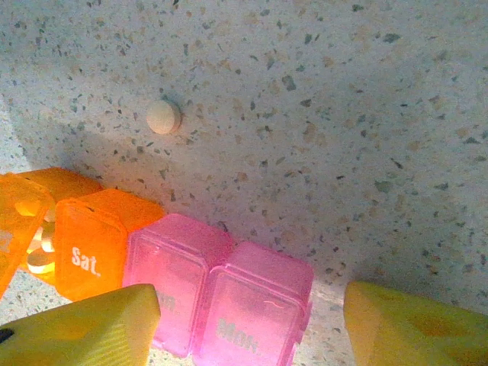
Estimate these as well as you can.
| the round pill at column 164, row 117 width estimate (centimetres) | 1.2 |
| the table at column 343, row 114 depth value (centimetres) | 8.4 |
